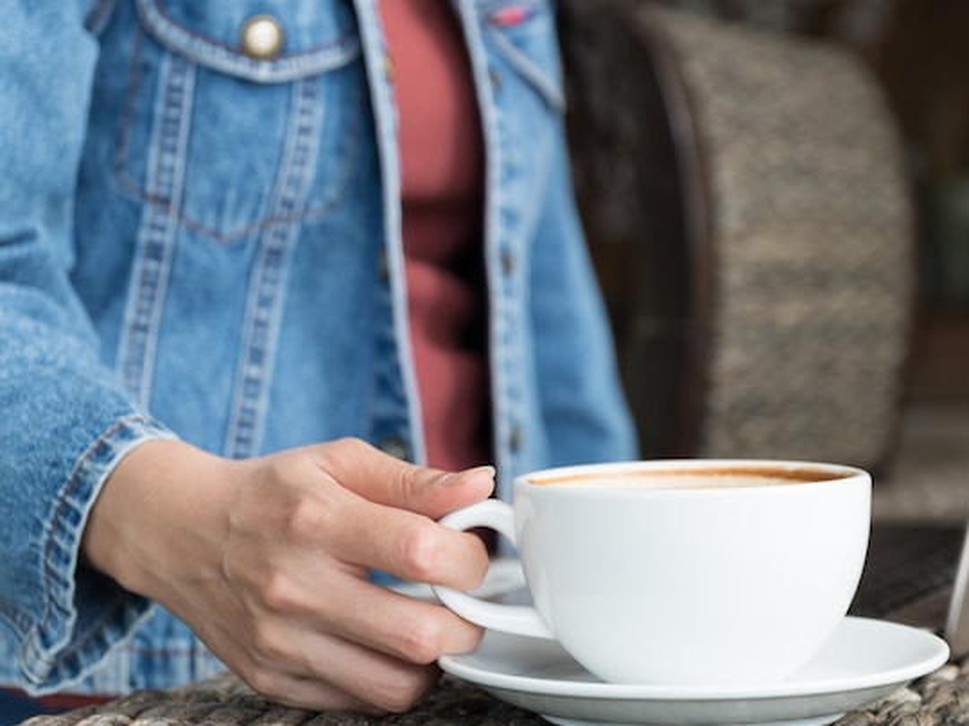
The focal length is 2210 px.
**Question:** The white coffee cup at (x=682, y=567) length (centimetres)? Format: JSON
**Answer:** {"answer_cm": 12.5}

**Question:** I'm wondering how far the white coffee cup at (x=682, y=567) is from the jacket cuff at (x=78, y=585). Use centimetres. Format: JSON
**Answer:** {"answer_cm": 26.5}

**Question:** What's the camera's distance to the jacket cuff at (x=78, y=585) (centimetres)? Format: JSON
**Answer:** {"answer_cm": 80.1}

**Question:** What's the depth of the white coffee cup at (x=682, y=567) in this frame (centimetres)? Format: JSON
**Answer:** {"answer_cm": 64.0}

